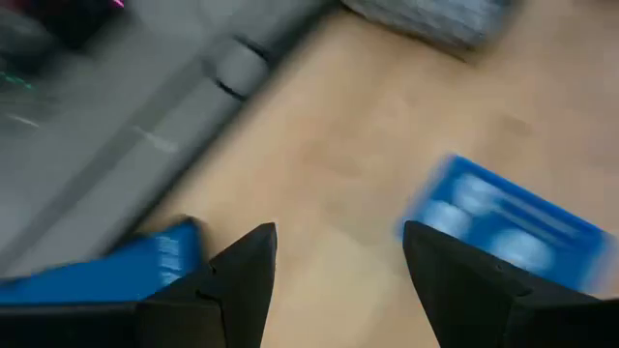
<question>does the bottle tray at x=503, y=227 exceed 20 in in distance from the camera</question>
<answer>no</answer>
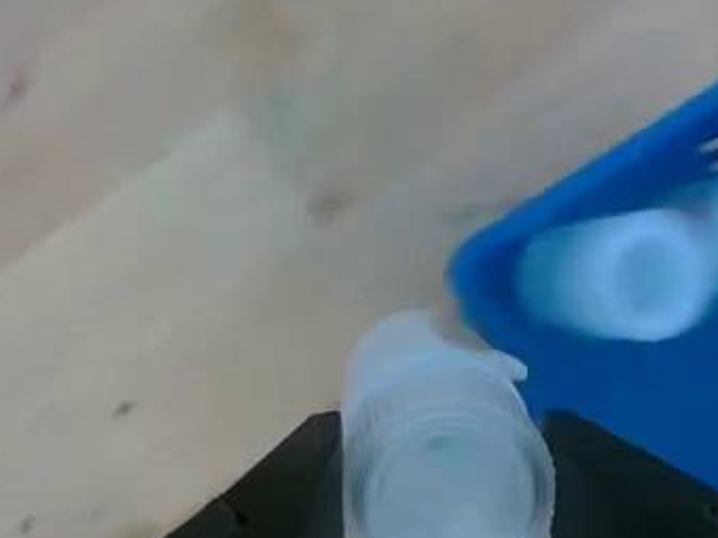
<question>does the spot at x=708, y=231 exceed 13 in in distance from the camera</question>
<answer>no</answer>
